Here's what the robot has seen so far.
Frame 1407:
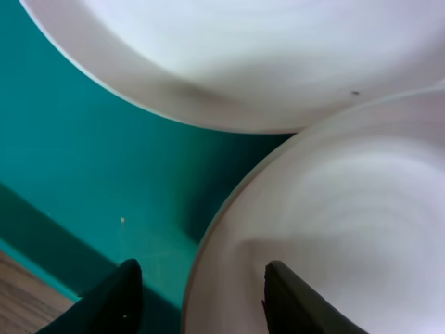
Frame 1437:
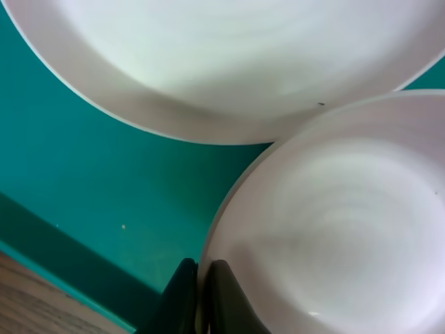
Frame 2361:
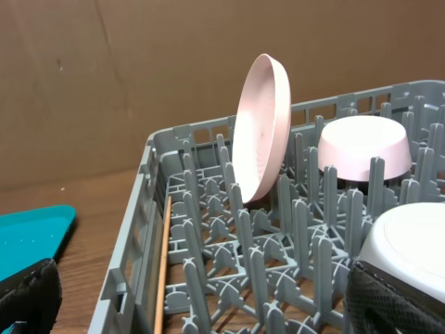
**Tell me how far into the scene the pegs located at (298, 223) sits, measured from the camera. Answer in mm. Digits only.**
292

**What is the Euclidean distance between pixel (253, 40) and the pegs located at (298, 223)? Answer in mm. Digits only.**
384

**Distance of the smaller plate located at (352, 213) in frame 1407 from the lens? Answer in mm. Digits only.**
107

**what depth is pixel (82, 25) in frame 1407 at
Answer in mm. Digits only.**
106

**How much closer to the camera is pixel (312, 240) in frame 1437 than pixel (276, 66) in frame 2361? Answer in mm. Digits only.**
207

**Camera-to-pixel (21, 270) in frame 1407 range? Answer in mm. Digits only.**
132

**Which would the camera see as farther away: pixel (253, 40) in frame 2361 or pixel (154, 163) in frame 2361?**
pixel (253, 40) in frame 2361

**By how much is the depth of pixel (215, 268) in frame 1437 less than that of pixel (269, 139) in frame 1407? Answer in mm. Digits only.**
30

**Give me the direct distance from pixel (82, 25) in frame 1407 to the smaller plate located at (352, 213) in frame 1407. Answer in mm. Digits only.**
118

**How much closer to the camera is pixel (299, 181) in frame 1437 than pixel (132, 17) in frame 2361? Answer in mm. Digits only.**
398

